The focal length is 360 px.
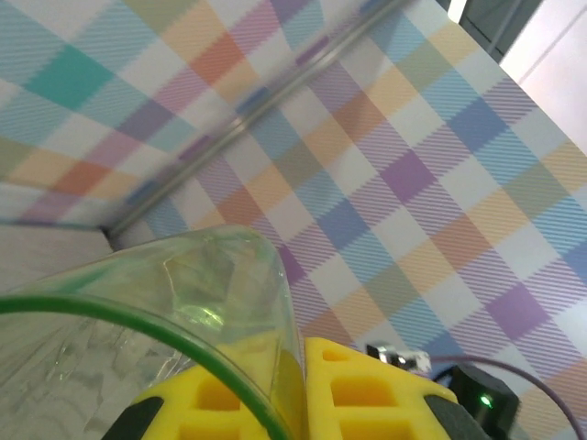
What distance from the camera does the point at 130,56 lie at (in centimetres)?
53.2

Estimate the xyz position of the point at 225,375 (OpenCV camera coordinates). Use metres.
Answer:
(-0.011, 0.026, 0.061)

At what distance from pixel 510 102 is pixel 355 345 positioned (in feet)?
1.997

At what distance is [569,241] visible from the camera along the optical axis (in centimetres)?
70.2

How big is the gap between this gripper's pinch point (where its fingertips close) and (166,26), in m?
0.571

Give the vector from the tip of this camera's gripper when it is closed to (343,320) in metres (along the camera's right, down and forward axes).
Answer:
(0.121, 0.185, 0.705)

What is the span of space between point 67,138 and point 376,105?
61.6 centimetres

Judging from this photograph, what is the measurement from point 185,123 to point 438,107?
0.543 metres

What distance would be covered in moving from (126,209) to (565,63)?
8.070 ft

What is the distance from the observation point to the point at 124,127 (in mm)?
650

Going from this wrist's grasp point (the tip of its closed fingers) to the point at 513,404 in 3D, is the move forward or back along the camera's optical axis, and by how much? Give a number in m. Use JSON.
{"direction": "forward", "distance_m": 0.296}

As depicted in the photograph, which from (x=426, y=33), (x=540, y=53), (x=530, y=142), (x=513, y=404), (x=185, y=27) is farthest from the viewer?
(x=540, y=53)

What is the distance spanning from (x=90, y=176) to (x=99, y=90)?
0.218m

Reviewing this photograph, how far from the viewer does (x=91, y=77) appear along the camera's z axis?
20.47 inches

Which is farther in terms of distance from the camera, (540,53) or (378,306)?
(540,53)

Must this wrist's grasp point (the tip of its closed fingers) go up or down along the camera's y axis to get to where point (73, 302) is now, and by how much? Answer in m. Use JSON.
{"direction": "up", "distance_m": 0.022}

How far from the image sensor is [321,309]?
81.0 centimetres

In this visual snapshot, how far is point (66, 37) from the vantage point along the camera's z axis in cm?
44.9

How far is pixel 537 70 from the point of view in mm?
2202

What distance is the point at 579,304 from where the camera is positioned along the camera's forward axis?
69.4cm

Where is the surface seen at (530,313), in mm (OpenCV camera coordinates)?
(484, 184, 713)

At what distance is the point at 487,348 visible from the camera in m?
0.728

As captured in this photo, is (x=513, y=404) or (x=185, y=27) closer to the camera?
(x=513, y=404)

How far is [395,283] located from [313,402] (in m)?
0.759

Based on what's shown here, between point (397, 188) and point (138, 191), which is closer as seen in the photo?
point (397, 188)

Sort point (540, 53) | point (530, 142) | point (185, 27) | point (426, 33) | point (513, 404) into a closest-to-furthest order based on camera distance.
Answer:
point (513, 404)
point (185, 27)
point (530, 142)
point (426, 33)
point (540, 53)

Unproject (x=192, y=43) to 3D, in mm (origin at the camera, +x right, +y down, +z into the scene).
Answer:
(-157, -291, 586)
